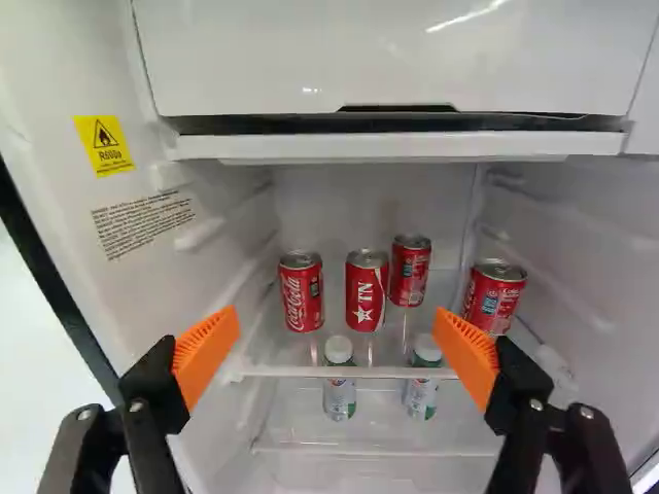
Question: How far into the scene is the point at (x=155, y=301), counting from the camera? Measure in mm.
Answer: 185

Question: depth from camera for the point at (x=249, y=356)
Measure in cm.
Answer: 31.8

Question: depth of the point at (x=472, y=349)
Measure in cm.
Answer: 13.3

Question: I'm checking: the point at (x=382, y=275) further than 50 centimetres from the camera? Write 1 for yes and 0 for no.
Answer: 0

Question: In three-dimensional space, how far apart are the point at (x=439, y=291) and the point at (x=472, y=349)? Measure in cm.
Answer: 41.7

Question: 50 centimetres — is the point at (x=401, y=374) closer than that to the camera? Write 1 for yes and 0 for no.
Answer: 1

